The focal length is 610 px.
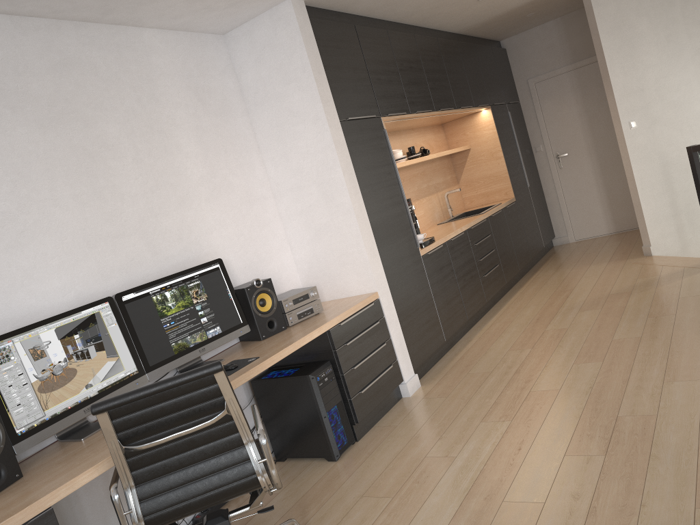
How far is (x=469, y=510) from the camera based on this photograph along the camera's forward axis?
2.56m

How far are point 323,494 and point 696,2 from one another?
578cm

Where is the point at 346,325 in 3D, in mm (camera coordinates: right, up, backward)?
(-23, -377, -3659)

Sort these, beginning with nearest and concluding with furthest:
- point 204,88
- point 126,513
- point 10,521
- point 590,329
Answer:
point 10,521
point 126,513
point 204,88
point 590,329

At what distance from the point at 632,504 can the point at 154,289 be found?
2375 millimetres

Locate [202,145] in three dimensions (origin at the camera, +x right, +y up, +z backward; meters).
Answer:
(-0.92, 0.73, -3.78)

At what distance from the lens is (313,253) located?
13.8 ft

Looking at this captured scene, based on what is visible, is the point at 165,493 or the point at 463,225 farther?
the point at 463,225

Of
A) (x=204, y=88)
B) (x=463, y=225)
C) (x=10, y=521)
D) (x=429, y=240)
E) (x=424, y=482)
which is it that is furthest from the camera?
(x=463, y=225)

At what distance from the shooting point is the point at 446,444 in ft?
10.6

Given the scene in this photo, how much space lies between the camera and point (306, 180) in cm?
409

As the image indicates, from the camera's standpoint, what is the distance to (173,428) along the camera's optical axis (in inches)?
86.9

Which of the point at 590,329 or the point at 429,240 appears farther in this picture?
the point at 429,240

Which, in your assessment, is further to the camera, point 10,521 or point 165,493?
point 165,493

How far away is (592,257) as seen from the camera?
660cm

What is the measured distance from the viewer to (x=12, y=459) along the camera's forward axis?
2295 mm

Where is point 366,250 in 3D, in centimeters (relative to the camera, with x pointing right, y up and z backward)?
(11, 8, -400)

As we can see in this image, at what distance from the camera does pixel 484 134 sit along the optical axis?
678 cm

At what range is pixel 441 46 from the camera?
579 centimetres

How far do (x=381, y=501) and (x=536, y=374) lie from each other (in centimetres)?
146

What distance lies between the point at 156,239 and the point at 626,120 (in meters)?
4.56

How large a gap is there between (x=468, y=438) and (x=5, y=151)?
8.75 feet

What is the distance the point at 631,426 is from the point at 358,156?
2.35m
